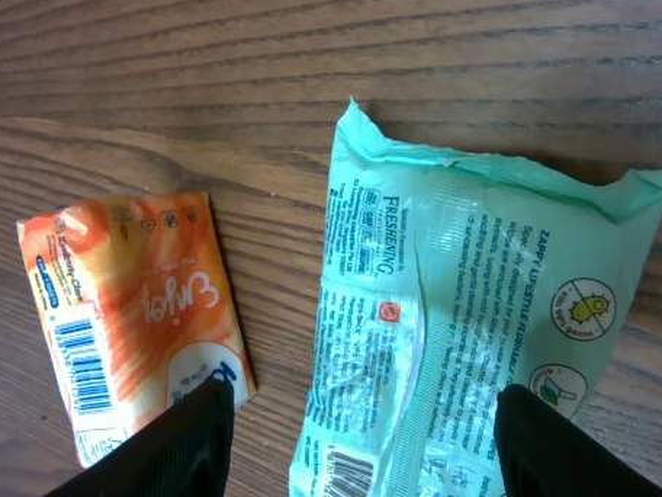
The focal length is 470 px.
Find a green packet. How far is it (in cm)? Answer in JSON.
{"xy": [487, 250], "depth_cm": 10.1}
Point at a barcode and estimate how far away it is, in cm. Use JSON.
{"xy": [74, 336], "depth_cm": 12.5}
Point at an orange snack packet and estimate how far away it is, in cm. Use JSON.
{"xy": [119, 252], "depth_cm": 13.0}
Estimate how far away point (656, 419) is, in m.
0.116
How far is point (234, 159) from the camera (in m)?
0.159
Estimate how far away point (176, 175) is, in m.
0.171
